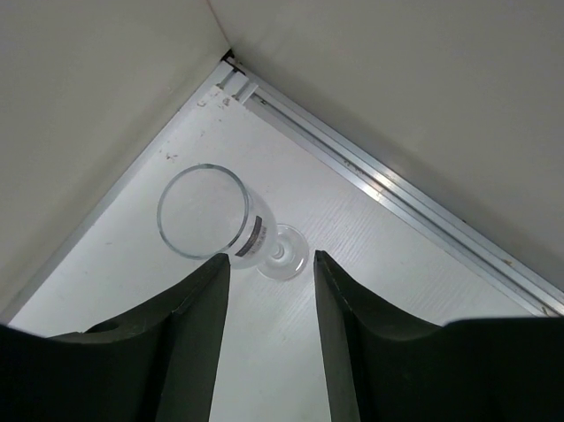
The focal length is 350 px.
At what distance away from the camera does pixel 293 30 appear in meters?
0.317

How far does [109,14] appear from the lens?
12.03 inches

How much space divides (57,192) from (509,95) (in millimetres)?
435

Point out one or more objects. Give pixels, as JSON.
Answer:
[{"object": "corner glass", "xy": [204, 211]}]

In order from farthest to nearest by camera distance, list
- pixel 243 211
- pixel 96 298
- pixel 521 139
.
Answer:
1. pixel 96 298
2. pixel 521 139
3. pixel 243 211

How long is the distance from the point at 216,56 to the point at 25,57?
227 millimetres

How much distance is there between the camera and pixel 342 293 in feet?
0.310

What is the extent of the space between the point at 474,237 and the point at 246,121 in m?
0.302

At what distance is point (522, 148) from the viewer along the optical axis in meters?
0.232

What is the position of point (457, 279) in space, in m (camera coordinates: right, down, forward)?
(0.184, 0.072, 0.364)

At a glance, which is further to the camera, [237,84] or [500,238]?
[237,84]

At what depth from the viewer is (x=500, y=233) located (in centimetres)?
35.8

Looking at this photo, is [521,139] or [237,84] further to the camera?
[237,84]

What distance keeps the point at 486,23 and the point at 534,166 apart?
0.117m

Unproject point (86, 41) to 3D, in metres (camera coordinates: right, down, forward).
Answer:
(-0.172, -0.149, 0.306)

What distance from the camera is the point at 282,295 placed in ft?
1.282

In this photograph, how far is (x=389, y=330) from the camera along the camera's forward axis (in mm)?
67

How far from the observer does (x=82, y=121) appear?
14.17 inches
